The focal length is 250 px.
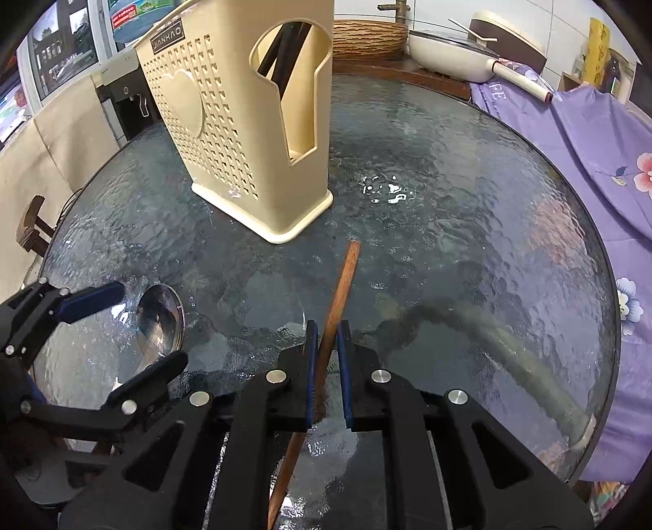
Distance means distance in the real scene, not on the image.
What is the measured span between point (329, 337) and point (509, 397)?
4.62 inches

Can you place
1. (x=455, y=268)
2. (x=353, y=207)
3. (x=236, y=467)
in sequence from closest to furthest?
(x=236, y=467) → (x=455, y=268) → (x=353, y=207)

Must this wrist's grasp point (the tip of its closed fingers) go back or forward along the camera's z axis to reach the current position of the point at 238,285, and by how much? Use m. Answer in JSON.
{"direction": "forward", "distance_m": 0.024}

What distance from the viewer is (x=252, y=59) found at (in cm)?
7.4

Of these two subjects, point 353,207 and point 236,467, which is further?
point 353,207

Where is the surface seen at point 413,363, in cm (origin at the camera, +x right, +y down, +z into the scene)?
(4.7, 5.4, 12.2)

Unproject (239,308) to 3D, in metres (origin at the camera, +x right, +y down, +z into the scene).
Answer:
(-0.052, 0.027, 0.145)

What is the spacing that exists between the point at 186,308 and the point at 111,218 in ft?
0.614

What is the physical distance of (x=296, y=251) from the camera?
16.7 centimetres

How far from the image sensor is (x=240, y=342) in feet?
0.433

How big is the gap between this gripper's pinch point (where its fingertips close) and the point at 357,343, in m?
0.018

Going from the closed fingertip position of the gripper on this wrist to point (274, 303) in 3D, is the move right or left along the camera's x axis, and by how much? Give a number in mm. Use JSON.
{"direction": "left", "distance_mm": 32}

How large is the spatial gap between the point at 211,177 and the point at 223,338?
11.8 centimetres

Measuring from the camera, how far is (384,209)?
18.8 cm

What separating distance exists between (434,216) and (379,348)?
11.4cm

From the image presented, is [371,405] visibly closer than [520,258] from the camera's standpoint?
Yes

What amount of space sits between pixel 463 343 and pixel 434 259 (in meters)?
0.060

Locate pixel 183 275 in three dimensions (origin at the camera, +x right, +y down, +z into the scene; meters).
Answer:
(-0.102, 0.008, 0.159)

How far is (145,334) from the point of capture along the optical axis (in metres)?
0.118

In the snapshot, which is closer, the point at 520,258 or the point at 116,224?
the point at 520,258

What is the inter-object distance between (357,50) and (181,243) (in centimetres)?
74.3

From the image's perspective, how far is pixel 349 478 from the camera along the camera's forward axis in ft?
0.290

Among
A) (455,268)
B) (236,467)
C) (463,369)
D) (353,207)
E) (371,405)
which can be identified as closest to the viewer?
(236,467)

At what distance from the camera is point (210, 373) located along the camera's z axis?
4.77 inches

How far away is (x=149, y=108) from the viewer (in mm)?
608

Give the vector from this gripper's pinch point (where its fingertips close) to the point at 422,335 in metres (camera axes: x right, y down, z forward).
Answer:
(0.054, 0.004, 0.001)

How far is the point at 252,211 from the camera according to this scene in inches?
6.51
